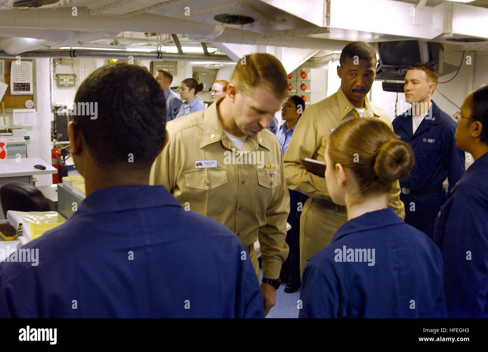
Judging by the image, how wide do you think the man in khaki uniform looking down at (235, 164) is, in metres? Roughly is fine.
0.55
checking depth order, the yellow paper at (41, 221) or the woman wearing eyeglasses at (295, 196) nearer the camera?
yellow paper
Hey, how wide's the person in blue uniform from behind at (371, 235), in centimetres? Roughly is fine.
41
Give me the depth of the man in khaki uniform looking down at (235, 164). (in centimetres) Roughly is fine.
271
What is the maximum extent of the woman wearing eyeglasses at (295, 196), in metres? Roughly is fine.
1.44
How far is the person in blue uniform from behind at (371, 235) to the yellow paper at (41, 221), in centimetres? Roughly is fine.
187
